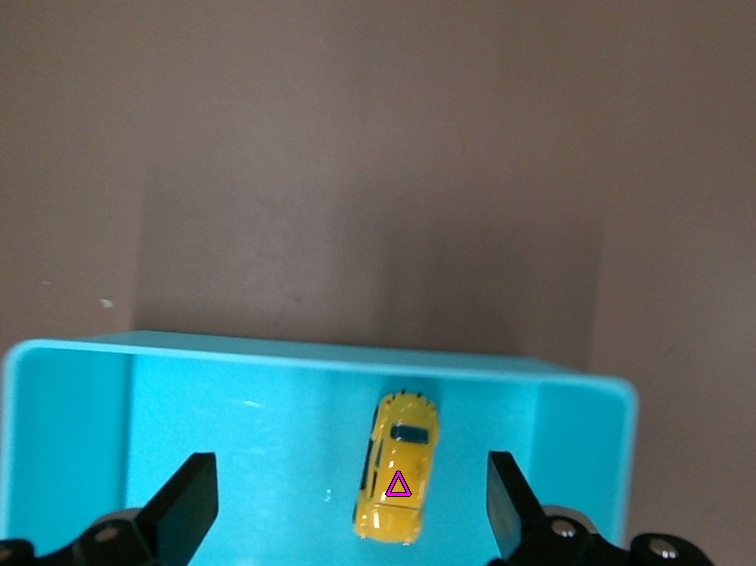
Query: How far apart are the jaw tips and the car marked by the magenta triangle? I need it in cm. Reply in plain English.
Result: 13.6 cm.
